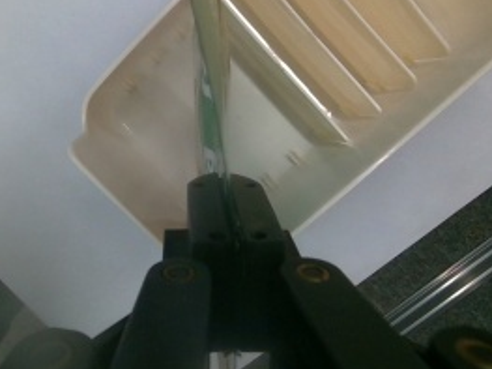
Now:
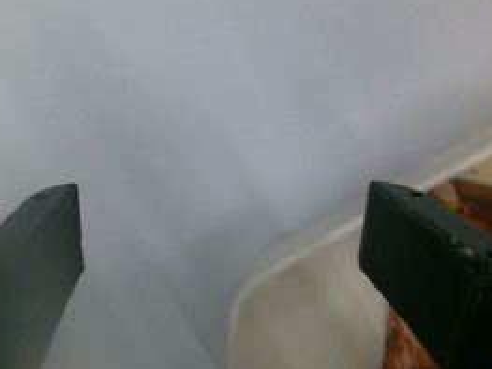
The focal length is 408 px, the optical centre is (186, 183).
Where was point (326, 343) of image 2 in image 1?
[177, 144]
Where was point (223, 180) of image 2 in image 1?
[77, 47]
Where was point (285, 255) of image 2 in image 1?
[131, 88]
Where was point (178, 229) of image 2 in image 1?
[58, 90]
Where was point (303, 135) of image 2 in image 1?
[121, 0]
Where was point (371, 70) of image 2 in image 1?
out of view
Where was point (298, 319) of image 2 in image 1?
[153, 132]
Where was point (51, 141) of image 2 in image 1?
out of view
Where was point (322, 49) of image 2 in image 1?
out of view
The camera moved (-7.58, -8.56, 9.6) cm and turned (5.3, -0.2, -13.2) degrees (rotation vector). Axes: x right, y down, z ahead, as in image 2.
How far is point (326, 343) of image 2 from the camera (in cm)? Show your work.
Match in image 1: (177, 144)
Lens distortion: small
With the camera's turn undone = (177, 144) rotated by (-5.3, 0.2, 13.2) degrees = (183, 181)
Parallax in y = 181 - 343 = -162 px
Pixels from centre = 181 - 183 = -2 px
Depth = (focal length · move down - pixels from centre · move ahead) / parallax = (408 · (-8.56) - (-2) · 9.6) / (-162) = (-3492.48 - (-19.2)) / (-162) = -3473.28 / (-162) = 21.4 cm
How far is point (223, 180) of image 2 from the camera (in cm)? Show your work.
Match in image 1: (77, 47)
Lens distortion: small
With the camera's turn undone = (77, 47) rotated by (-5.3, 0.2, 13.2) degrees = (110, 67)
Parallax in x = 110 - 223 = -113 px
Pixels from centre = 110 - 186 = -76 px
Depth = (focal length · move right - pixels from centre · move ahead) / parallax = (408 · (-7.58) - (-76) · 9.6) / (-113) = (-3092.64 - (-729.6)) / (-113) = -2363.04 / (-113) = 20.9 cm
